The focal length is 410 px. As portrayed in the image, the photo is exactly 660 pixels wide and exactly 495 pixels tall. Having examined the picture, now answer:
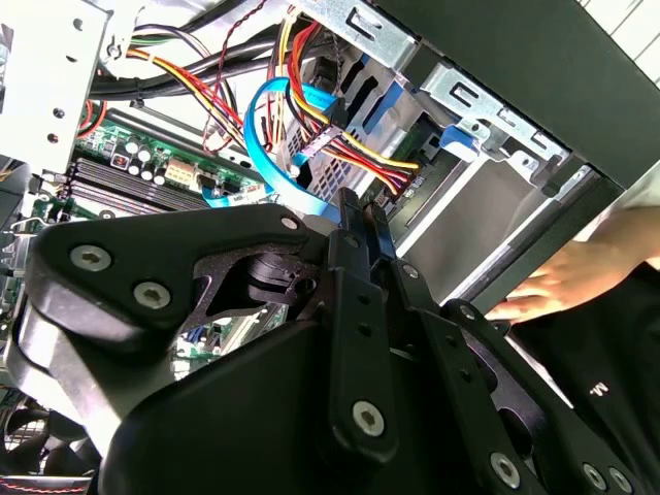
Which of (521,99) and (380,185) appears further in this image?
(380,185)

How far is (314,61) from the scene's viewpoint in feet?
0.896

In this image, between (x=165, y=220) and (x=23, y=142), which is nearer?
(x=165, y=220)

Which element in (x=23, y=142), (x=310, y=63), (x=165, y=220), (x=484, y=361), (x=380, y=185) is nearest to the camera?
(x=165, y=220)

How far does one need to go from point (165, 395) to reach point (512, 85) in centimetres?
15.3

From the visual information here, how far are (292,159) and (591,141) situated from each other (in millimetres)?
169

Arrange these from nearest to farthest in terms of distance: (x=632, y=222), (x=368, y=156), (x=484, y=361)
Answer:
1. (x=484, y=361)
2. (x=368, y=156)
3. (x=632, y=222)

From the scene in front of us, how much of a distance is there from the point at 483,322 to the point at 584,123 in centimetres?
10.6

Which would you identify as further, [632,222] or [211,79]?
[632,222]

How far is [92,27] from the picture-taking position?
4.82 inches

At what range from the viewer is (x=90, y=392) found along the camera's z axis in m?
0.066

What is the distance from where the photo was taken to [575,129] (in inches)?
6.64

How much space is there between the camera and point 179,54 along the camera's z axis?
27.6cm

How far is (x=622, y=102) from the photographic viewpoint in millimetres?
164

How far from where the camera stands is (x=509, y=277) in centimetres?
22.3

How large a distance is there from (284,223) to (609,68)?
14.0 centimetres

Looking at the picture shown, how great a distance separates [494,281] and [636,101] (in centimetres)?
10.4

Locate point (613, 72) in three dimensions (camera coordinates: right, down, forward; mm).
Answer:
(109, -66, 155)

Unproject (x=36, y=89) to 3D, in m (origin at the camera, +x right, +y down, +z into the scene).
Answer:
(-0.094, -0.051, 0.130)

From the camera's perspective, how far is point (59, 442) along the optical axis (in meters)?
0.330

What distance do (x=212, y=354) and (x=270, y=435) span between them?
1.426ft

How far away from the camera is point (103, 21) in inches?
4.81

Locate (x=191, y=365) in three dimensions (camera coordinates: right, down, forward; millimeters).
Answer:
(-161, 141, 476)
